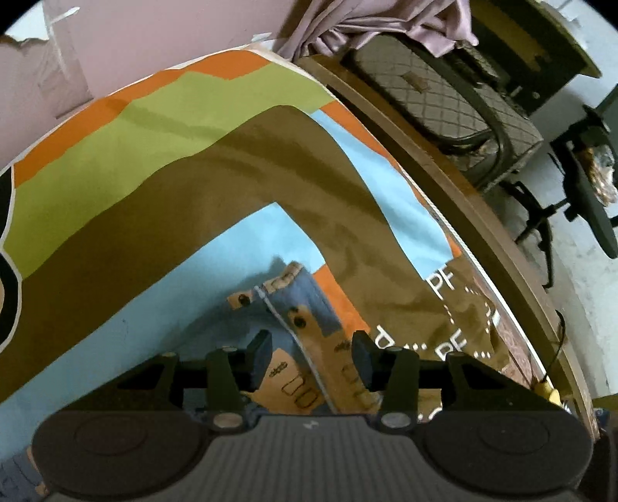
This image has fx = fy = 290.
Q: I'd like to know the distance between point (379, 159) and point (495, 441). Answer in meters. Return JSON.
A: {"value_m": 0.226}
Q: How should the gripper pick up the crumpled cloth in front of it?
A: Pinch a raised fold of the cloth between the fingers and lift slowly, so that the striped cover underneath isn't caught too.
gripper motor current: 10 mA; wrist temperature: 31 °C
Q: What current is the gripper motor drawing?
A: The gripper motor is drawing 10 mA.
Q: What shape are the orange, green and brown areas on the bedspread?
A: Long, curving bands
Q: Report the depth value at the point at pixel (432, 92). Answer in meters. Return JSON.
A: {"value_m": 0.310}
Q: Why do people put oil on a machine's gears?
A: Oil reduces friction between the gear teeth, so they run smoothly and wear out more slowly.
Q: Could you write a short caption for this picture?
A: A black gripper reaches toward a crumpled blue and tan piece of fabric on a colorful striped bedspread.
